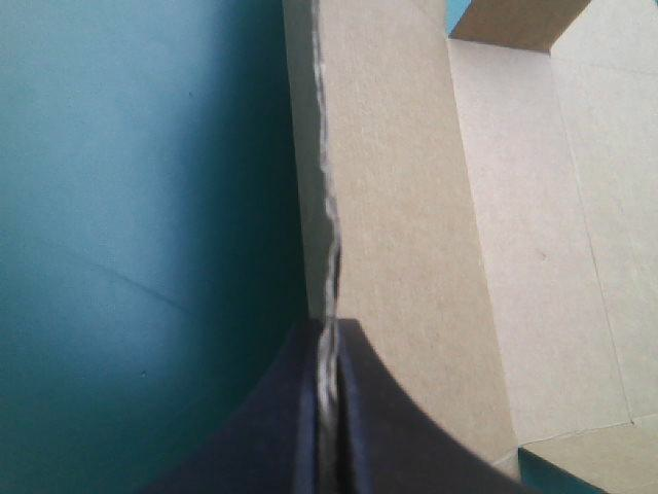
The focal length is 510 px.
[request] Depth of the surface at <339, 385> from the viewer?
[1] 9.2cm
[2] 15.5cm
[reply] 1
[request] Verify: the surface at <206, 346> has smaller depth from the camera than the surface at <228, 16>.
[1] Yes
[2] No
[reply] 1
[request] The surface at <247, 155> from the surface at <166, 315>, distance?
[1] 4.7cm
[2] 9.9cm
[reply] 2
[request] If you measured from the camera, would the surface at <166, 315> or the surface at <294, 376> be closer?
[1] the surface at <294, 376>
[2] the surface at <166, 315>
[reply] 1
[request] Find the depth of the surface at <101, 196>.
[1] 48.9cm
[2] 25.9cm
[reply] 2
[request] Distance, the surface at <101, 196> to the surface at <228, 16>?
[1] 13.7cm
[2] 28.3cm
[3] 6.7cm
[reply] 1
